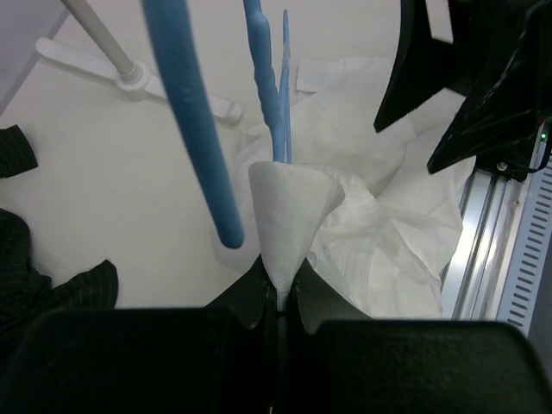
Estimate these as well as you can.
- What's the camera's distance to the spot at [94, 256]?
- 473 mm.
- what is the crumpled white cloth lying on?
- the white cloth is lying on a pale, flat surface.
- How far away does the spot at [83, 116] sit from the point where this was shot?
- 536 mm.
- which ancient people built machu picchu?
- machu picchu was built by the inca in the 15th century.
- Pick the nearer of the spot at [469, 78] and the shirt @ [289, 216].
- The shirt @ [289, 216].
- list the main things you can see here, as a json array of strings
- ["white cloth", "light blue rods", "dark striped fabric", "white stand", "black gripper at the bottom", "black pointed fingers on the right", "silver metal rail"]
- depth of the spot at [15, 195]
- 507 mm.
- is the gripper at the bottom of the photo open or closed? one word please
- closed
